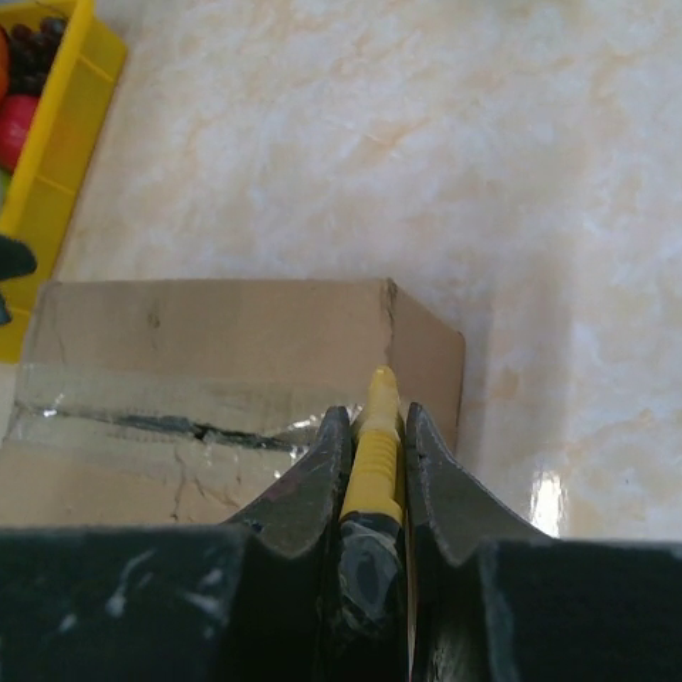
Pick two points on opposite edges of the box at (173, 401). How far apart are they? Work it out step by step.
Real size ≈ 28.1 cm
Endpoints: (14, 404), (459, 397)
Size in the image = √((459 − 14)² + (404 − 397)²) = 445 px
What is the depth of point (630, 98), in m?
0.343
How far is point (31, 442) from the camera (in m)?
0.340
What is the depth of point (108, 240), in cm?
51.8
